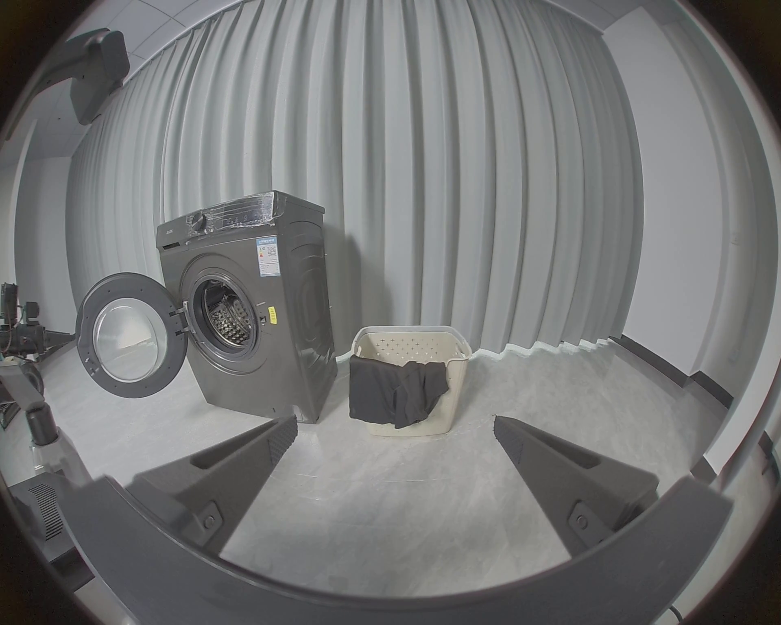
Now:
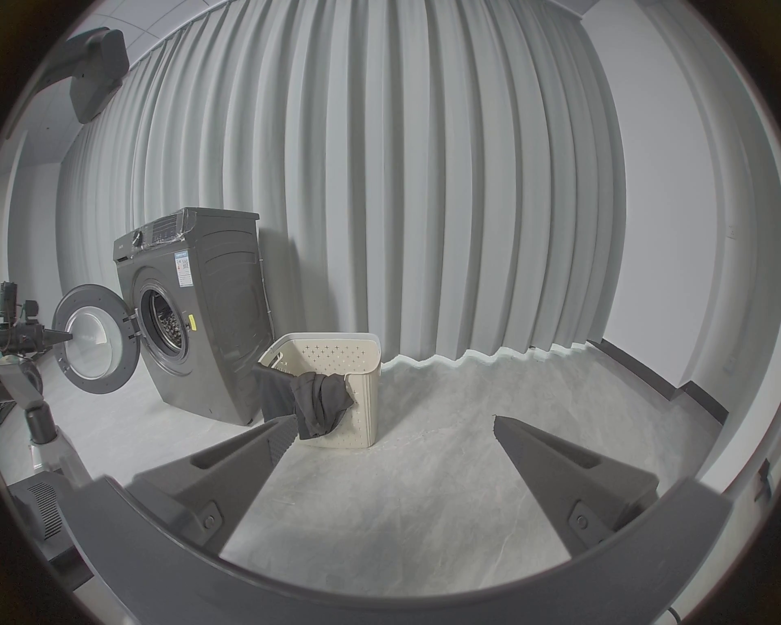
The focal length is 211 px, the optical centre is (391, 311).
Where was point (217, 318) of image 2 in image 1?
[298, 311]
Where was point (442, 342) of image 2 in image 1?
[487, 337]
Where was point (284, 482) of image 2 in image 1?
[373, 475]
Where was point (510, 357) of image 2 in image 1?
[545, 350]
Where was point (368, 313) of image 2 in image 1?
[421, 310]
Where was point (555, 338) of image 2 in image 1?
[583, 333]
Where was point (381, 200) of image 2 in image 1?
[442, 203]
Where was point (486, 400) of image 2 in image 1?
[534, 387]
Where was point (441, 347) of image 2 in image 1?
[486, 341]
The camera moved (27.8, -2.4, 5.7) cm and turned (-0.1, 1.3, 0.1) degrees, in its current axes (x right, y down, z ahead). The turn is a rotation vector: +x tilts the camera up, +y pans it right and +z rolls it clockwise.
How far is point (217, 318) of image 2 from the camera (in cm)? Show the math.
Match in image 1: (298, 311)
Lens distortion: too large to triangulate
Depth by eye ≈ 59.7 cm
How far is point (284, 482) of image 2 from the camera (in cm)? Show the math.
Match in image 1: (373, 475)
Lens distortion: too large to triangulate
Depth by eye ≈ 52.1 cm
